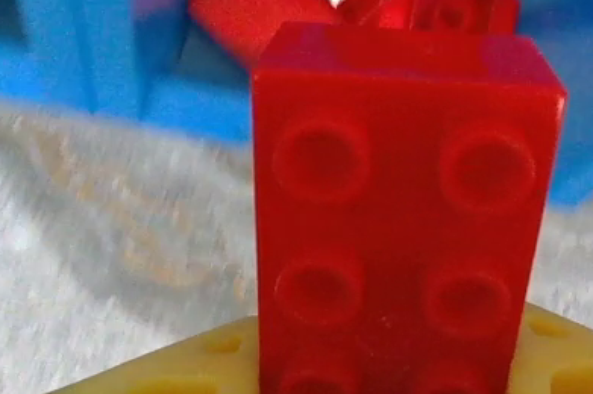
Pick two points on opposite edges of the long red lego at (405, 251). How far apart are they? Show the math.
Real size ≈ 2.9 cm
Edges: (258, 251), (534, 251)
Size in pixels = 534 - 258 = 276 px
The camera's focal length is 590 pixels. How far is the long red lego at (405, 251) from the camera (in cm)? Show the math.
Distance from the camera = focal length × real size / size in pixels = 590 × 2.9 / 276 = 6.2 cm
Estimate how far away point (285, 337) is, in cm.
6.8
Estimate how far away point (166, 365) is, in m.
0.073
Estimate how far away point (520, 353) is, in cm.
7.4
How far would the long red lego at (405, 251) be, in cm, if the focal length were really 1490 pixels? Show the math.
Distance from the camera = focal length × real size / size in pixels = 1490 × 2.9 / 276 = 15.7 cm
